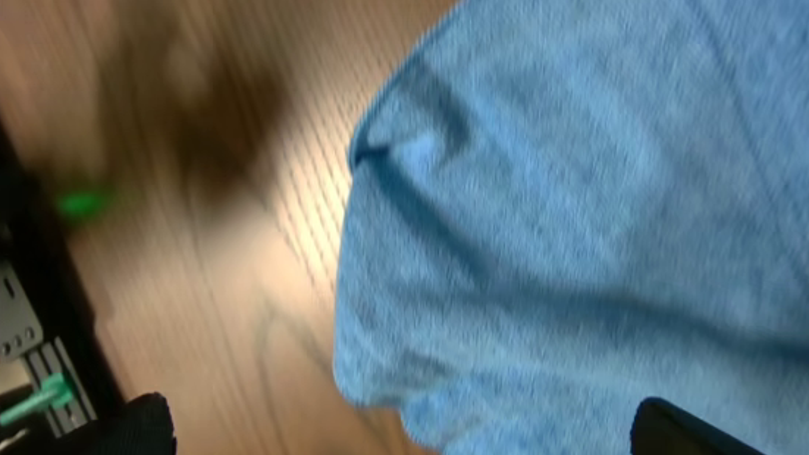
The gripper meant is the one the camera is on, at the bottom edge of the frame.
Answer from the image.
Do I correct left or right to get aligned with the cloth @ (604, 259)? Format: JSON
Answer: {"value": "right"}
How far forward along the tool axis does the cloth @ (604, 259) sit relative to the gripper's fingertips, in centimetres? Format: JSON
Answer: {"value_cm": 11.3}
